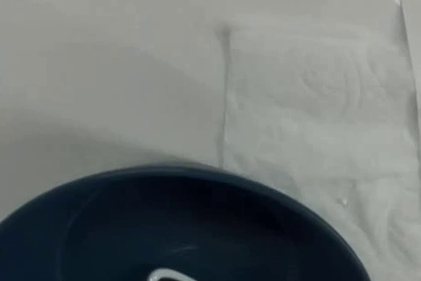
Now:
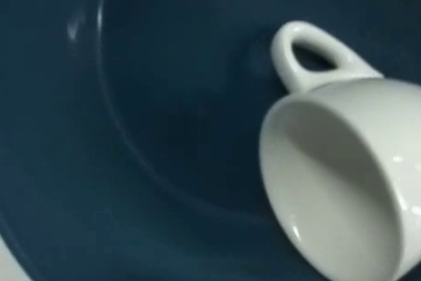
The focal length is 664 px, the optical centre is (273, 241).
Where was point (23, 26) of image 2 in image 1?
out of view
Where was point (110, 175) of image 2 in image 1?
out of view
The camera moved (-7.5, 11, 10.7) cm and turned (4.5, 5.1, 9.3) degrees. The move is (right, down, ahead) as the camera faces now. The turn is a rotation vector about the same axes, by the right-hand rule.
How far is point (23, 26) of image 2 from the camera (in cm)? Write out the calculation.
Same point in image 1: out of view, so can't triangulate
Depth ≈ 15.4 cm
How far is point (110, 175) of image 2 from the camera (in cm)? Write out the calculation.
Same point in image 1: out of view, so can't triangulate
Depth ≈ 20.3 cm
